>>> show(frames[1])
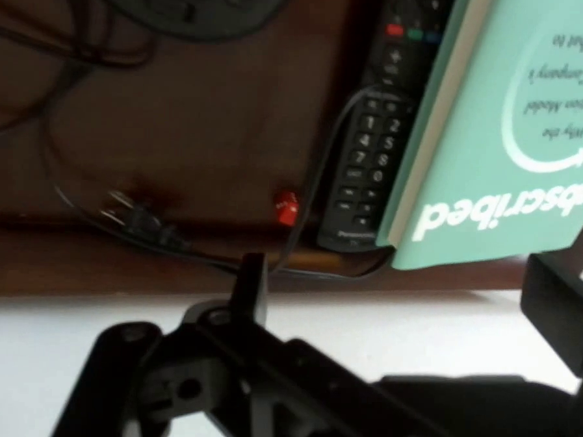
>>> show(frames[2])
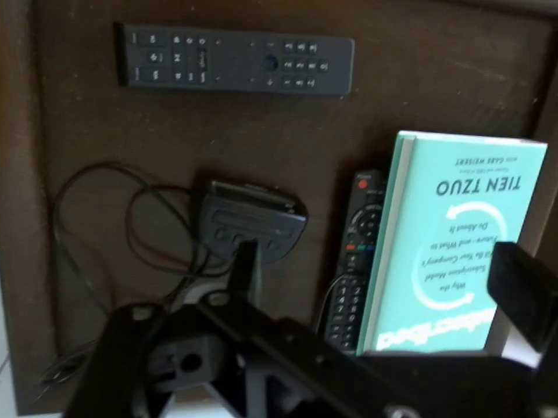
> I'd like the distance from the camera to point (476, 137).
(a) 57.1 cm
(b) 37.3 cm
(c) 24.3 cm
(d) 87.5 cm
b
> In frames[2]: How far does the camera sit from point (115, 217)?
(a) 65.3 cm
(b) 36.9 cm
b
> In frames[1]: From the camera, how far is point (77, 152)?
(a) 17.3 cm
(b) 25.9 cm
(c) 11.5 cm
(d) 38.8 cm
b
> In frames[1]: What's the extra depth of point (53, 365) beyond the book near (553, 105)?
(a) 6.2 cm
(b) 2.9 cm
a
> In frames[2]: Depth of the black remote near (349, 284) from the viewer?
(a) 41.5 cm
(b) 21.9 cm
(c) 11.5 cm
a
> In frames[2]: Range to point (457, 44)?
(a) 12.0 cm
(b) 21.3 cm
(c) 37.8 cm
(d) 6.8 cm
c
